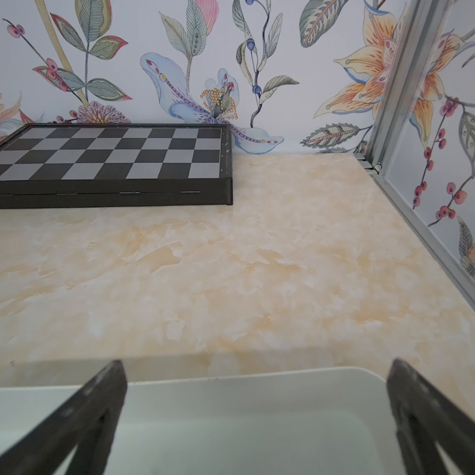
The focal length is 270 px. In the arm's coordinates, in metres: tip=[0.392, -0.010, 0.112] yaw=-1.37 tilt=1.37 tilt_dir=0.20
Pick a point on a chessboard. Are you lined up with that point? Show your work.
Chessboard: pixel (57, 165)
Where the gripper would land if lowered vertically: (252, 462)
Gap right in the image ≈ -0.245 m
Gap up in the image ≈ 0.254 m
Image right, in the arm's axes = (cos(yaw), sin(yaw)) = (cos(-1.37), sin(-1.37)) = (0.199, -0.980)
Image up, in the arm's axes = (-sin(yaw), cos(yaw)) = (0.980, 0.199)
Move = gap right × image right + gap up × image up = -0.245 × (0.199, -0.980) + 0.254 × (0.980, 0.199) = (0.200, 0.291) m
Target = tip + move = (0.392, -0.010) + (0.200, 0.291) = (0.592, 0.281) m
Length of the move = √(0.200² + 0.291²) = 0.353 m
Lined up (within 0.02 m)? 0.353 ≥ 0.02, so no
